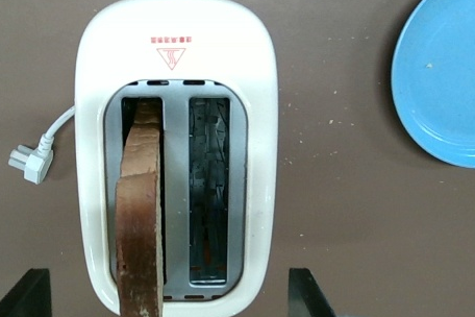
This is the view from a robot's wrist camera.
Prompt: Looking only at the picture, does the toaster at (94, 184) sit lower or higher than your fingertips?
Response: higher

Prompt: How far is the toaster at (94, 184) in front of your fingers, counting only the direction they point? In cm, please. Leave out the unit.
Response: 9.1

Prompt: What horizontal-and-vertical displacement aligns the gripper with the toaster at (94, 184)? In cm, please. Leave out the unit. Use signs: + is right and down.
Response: [-5.4, -1.7]

